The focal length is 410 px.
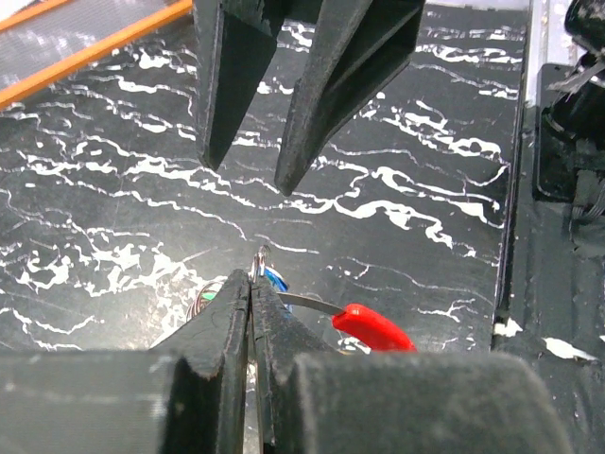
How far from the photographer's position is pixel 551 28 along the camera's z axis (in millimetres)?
523

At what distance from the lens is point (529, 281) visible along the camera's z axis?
0.32 metres

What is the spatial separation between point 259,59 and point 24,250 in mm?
283

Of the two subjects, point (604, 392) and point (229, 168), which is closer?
point (604, 392)

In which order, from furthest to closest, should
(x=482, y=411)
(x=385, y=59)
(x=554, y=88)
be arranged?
1. (x=554, y=88)
2. (x=385, y=59)
3. (x=482, y=411)

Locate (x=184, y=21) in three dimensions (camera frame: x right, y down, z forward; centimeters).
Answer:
(-16.2, -28.2, 54.6)

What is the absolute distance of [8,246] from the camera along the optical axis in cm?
32.1

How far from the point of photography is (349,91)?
15.7 cm

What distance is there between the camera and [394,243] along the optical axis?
1.089 ft

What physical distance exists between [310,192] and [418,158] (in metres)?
0.11

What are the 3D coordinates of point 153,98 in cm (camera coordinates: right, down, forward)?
(-16.7, -14.4, 44.4)

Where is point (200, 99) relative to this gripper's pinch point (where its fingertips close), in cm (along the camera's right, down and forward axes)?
(-1.7, -6.5, -0.5)

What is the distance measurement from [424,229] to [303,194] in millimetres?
103

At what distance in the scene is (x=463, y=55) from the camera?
49.5cm

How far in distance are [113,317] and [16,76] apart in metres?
0.38

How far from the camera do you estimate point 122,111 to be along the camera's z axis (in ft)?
1.42

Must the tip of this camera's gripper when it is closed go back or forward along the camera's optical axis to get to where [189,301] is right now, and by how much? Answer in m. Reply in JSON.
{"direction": "forward", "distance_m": 0.148}

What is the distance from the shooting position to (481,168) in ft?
1.26

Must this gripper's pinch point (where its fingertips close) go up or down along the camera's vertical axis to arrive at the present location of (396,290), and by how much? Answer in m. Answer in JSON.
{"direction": "down", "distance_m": 0.027}

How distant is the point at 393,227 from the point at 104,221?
0.24 m

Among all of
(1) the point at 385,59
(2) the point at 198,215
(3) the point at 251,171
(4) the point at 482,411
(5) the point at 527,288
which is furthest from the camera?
(3) the point at 251,171

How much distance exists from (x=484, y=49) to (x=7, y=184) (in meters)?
0.54

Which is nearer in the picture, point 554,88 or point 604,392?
point 604,392

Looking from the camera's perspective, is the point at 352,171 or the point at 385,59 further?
the point at 352,171

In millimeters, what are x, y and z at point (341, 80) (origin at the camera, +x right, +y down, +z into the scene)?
(13, -51, 145)

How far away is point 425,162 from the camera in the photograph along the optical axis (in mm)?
387

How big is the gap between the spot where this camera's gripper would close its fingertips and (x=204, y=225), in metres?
0.20
